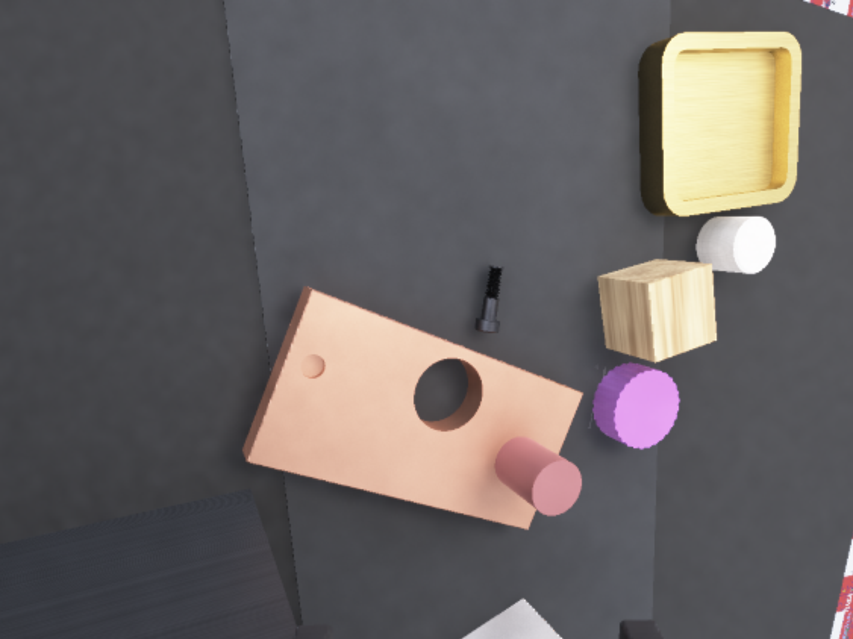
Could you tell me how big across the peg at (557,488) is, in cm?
Approx. 2.8 centimeters.
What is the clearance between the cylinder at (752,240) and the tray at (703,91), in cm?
Approx. 0.5 centimeters.
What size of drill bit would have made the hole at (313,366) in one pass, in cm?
Approx. 1.1 centimeters.
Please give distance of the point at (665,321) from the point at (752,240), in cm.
Approx. 8.1 centimeters.
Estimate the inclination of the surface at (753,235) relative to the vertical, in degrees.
Approx. 90°.
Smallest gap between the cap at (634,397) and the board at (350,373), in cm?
Approx. 2.1 centimeters.
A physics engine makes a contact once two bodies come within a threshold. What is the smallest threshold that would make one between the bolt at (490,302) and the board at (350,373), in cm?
Approx. 1.0 centimeters.
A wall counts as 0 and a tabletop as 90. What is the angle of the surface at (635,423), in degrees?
Approx. 90°.
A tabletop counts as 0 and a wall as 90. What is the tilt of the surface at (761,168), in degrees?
Approx. 0°.
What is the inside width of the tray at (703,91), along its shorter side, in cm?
Approx. 7.5 centimeters.
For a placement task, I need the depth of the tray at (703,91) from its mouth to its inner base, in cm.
Approx. 1.0 centimeters.
